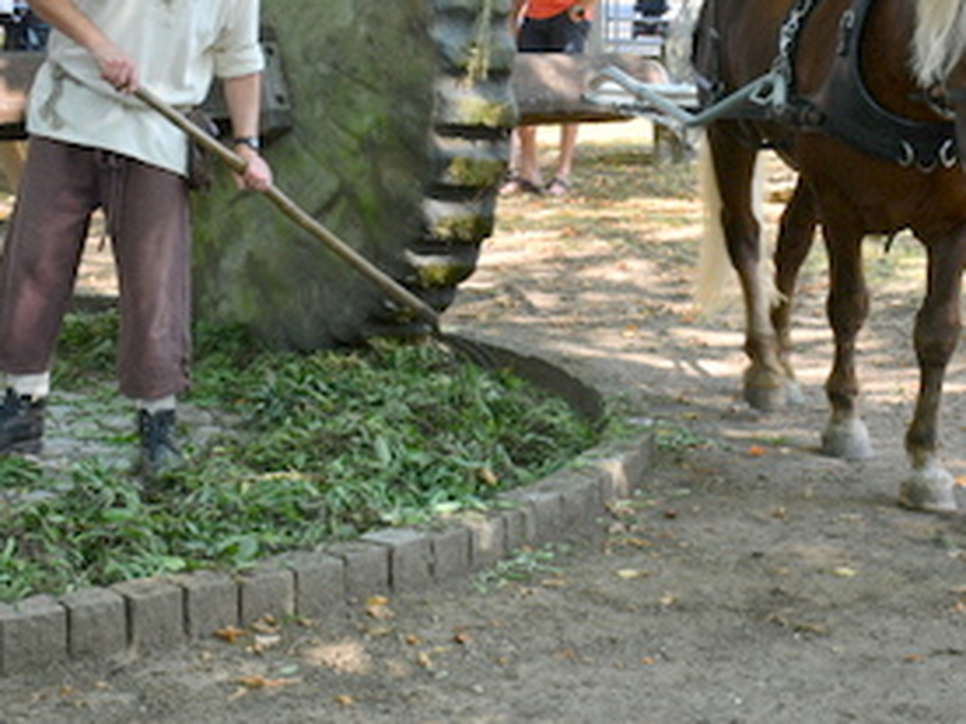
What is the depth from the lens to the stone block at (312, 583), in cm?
464.8
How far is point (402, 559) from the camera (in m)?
4.84
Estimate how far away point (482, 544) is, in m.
5.03
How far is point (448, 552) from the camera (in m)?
4.93
